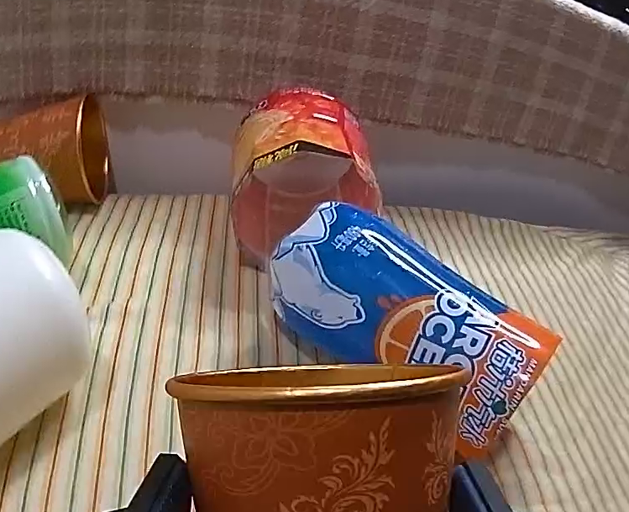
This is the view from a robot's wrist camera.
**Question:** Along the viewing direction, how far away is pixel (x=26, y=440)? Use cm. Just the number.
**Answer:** 17.0

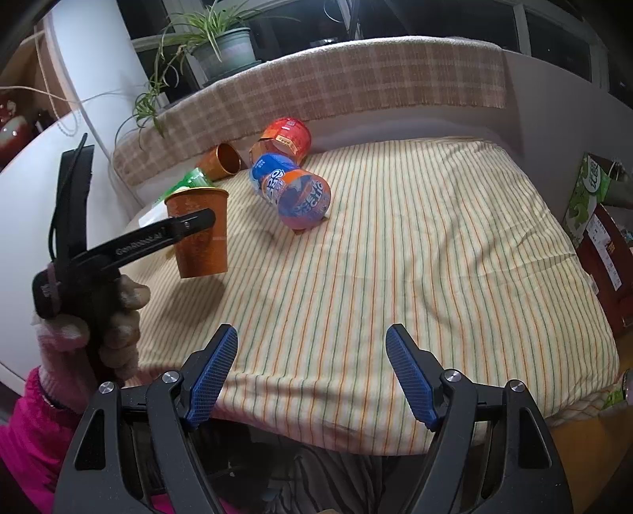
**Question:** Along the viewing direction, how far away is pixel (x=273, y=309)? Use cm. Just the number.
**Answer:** 21.7

